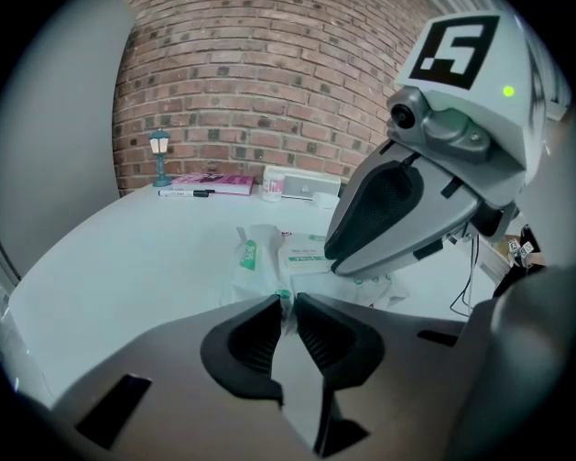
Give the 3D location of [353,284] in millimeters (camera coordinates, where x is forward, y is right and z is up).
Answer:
(121, 62, -52)

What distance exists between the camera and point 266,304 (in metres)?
0.089

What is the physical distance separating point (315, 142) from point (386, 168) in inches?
18.88

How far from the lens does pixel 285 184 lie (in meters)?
0.391

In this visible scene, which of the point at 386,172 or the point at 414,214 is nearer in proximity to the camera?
the point at 414,214

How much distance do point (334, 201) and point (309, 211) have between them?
0.092 m

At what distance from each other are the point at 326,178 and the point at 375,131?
1.208ft

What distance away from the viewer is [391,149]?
8.5 cm

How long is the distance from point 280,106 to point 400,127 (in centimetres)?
48.6

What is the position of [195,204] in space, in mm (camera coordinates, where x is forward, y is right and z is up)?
(277, -210, 58)

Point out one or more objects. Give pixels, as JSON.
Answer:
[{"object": "small blue lamp figurine", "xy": [160, 148]}]

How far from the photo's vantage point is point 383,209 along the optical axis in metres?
0.114

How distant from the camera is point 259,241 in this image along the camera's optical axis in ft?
0.479

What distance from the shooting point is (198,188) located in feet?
1.086

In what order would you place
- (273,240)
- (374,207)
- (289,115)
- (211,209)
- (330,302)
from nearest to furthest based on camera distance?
(330,302), (374,207), (273,240), (211,209), (289,115)

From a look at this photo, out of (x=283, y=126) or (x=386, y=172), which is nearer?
(x=386, y=172)

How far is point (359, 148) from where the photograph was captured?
1.639 feet

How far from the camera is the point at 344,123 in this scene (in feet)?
1.438
